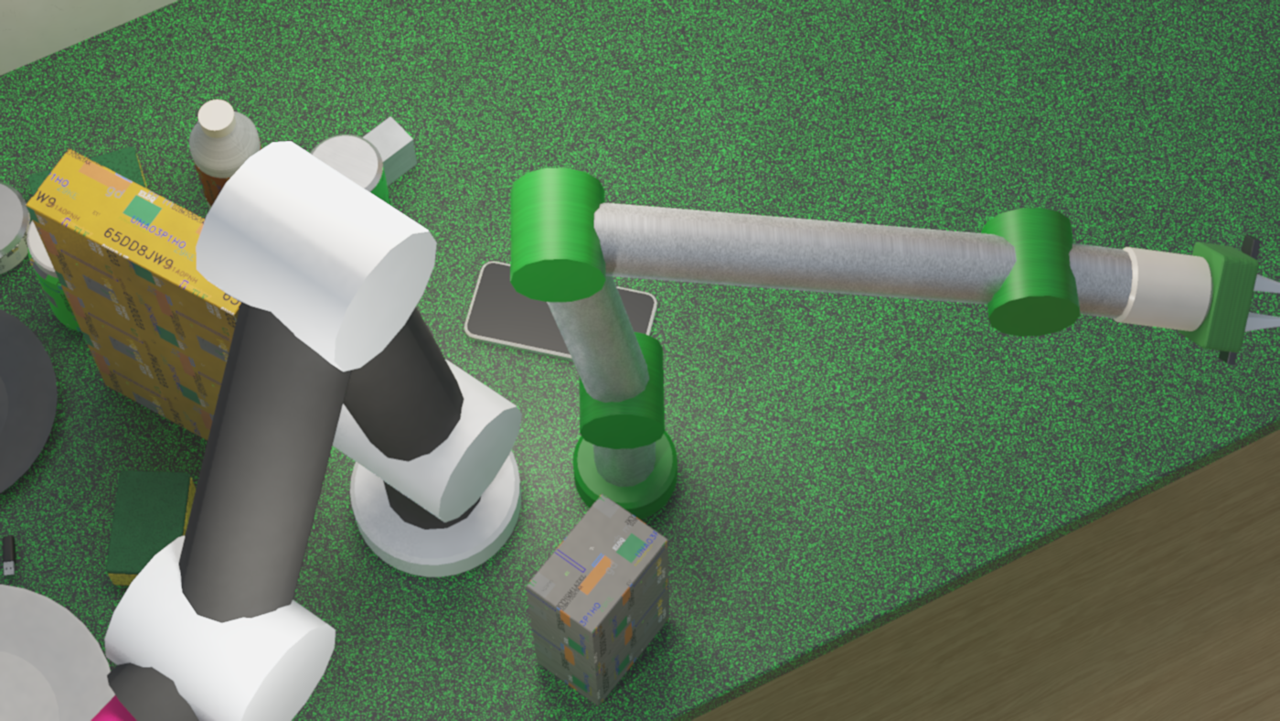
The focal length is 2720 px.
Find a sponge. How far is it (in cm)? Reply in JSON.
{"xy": [146, 520], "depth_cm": 226.8}
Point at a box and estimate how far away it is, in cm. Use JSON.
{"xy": [600, 599], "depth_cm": 208.1}
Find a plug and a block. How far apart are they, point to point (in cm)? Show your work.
Plug: at (8, 555), depth: about 227.9 cm
Block: at (393, 148), depth: about 240.9 cm
Difference in the image plane: about 46.9 cm
Depth difference = 240.9 - 227.9 = 13.0 cm
Total distance = sqrt(difference in the image plane^2 + depth difference^2) = sqrt(46.9^2 + 13.0^2) = 48.7 cm
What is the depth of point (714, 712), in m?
2.970
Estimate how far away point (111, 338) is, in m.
2.237
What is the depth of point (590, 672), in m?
2.159
